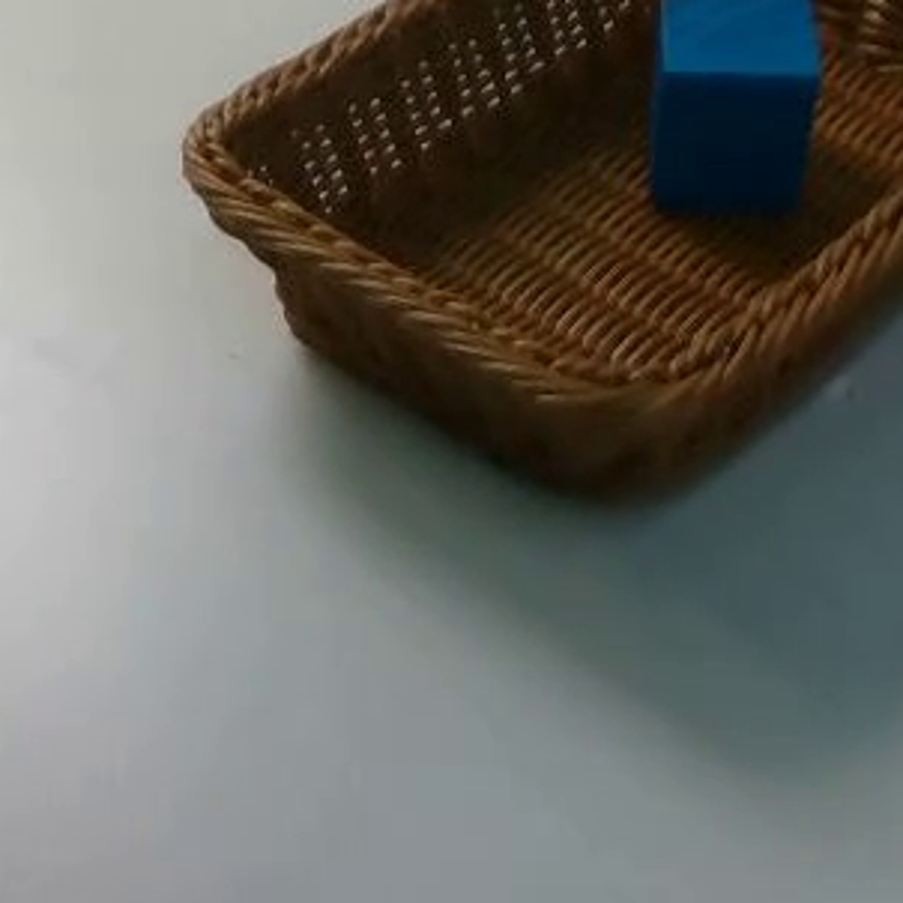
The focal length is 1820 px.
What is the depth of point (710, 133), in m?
0.605
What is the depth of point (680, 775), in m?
0.480
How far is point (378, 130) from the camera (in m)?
0.613
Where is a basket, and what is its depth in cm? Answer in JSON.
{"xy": [432, 174], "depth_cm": 63.7}
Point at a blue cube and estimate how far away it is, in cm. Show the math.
Position in the image: (737, 76)
Edge pixels: (654, 99), (815, 105)
Span in pixels = sqrt((815 - 654)^2 + (105 - 99)^2) = 161 px
True span: about 5.2 cm
Depth = focal length * true span / span in pixels = 1820 * 5.2 / 161 = 58.8 cm
